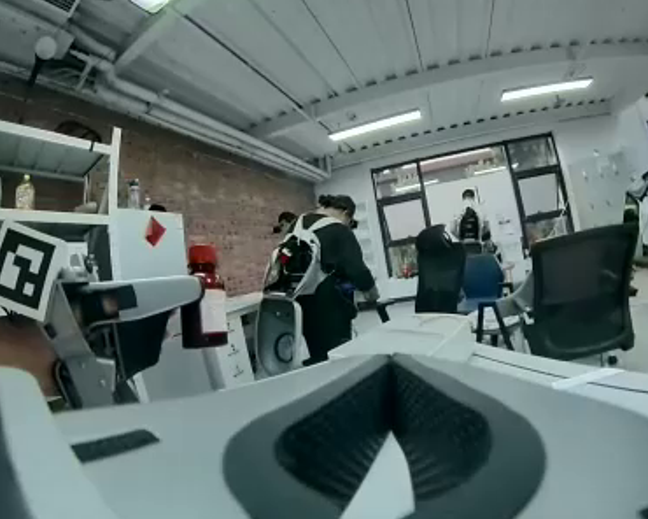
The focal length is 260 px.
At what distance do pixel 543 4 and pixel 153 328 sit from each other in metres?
3.02

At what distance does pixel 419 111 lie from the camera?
2504 mm

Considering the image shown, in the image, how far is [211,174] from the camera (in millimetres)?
2942

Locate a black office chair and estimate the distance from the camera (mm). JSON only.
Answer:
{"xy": [582, 290], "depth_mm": 777}

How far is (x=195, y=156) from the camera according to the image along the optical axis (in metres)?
2.76

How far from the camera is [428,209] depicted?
413.8 centimetres

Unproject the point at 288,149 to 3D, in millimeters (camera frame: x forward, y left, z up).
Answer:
(4110, 630, 1743)

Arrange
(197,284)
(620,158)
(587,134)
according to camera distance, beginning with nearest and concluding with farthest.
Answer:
(197,284) < (620,158) < (587,134)

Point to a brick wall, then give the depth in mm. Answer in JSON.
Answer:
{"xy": [219, 216], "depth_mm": 3023}

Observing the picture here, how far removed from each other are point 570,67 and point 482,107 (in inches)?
54.58

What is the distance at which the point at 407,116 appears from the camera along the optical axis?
260.2cm

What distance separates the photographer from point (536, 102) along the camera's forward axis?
2.70 metres

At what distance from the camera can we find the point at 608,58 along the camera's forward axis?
1.27 metres

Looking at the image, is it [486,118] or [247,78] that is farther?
[486,118]

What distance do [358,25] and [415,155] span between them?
2720mm

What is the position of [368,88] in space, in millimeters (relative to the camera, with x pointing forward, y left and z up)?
(2559, -428, 1908)

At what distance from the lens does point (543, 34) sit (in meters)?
1.41

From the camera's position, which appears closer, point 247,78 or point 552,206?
point 247,78

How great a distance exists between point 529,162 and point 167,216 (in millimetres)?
4911
